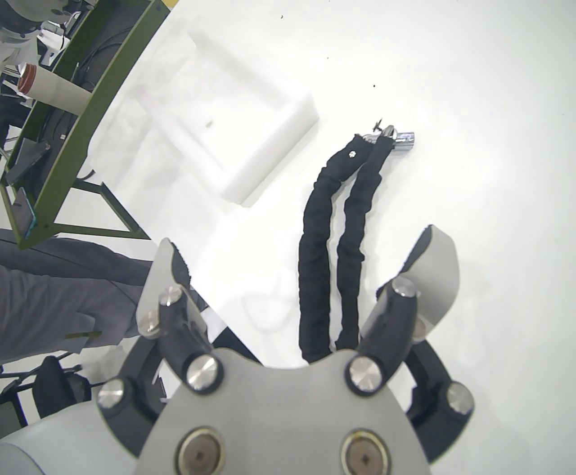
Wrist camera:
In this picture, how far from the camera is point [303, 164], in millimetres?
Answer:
277 millimetres
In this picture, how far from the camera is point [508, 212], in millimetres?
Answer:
202 millimetres
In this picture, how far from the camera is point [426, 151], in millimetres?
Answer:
233 millimetres
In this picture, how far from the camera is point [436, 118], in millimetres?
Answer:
232 millimetres
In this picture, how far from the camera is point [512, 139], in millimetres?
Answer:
207 millimetres
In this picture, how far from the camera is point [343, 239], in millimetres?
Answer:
234 millimetres
